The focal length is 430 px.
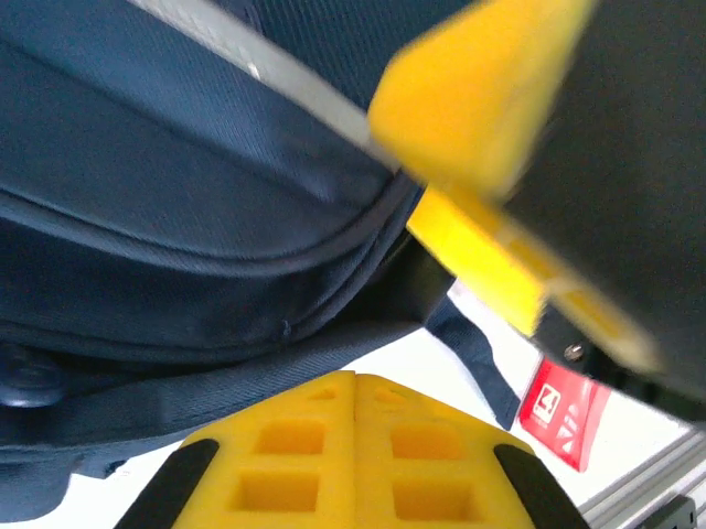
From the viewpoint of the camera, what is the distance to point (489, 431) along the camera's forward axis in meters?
0.067

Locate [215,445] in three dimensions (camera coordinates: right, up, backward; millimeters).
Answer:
(-20, -27, -63)

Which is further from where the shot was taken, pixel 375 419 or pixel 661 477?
pixel 661 477

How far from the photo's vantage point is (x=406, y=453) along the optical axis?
0.237 feet

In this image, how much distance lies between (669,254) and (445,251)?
3.48 inches

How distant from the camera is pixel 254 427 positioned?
6.8cm

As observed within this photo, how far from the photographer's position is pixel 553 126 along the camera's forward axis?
51 mm

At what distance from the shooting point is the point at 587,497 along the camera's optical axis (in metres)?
0.329

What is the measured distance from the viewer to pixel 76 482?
6.53 inches

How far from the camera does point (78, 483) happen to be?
16.6cm

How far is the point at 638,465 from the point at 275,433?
1.380ft

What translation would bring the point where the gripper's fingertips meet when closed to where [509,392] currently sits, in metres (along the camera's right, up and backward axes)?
(0.099, -0.053, -0.176)

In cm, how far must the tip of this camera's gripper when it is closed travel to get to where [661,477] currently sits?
43.8

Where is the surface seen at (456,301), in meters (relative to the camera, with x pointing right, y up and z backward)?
(0.064, -0.024, -0.263)

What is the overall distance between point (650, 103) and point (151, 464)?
0.667 feet

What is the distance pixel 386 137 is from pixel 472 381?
9.13 inches

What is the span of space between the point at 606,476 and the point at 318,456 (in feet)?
1.242

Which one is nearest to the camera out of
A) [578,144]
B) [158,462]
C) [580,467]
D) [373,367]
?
[578,144]

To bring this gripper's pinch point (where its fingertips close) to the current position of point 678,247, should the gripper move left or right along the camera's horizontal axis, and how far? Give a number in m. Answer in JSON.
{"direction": "right", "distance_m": 0.036}

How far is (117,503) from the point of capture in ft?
0.566

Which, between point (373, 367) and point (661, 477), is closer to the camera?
point (373, 367)

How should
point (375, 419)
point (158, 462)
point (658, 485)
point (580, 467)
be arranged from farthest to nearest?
point (658, 485) → point (580, 467) → point (158, 462) → point (375, 419)

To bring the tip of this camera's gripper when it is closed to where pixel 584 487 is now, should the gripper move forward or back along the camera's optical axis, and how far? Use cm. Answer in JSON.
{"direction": "forward", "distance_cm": 23.0}

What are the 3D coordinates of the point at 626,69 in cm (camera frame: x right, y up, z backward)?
(3.2, 2.2, -4.9)

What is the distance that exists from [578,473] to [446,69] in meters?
0.353

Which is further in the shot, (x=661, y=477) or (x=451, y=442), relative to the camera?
(x=661, y=477)

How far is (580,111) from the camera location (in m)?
0.050
